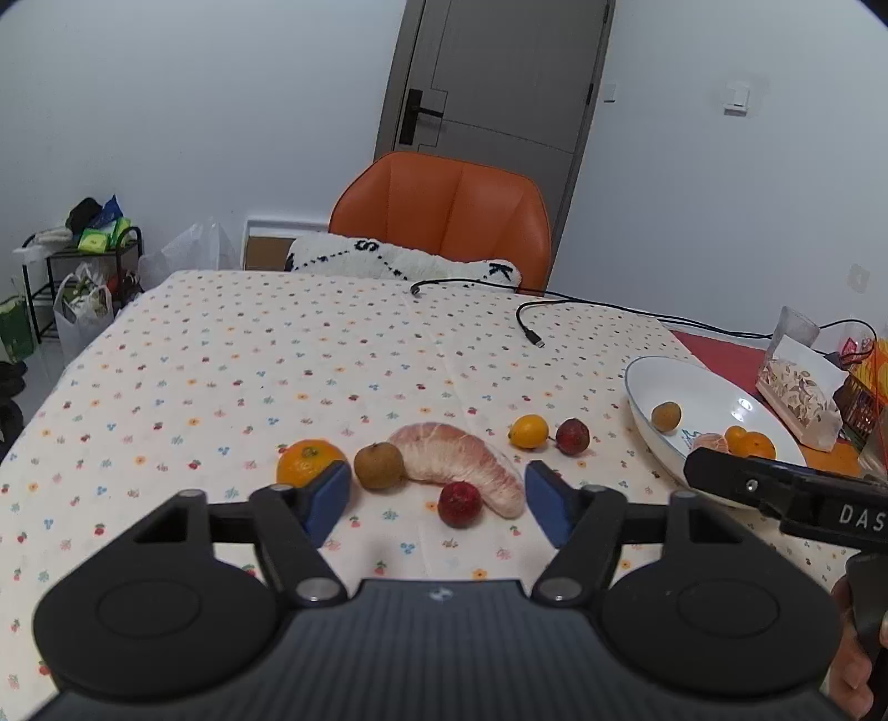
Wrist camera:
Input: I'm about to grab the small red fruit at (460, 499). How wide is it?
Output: 0.024m
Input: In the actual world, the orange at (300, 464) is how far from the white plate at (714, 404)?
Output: 0.397m
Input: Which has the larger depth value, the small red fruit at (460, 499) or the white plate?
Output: the white plate
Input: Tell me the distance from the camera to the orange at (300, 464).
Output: 0.192m
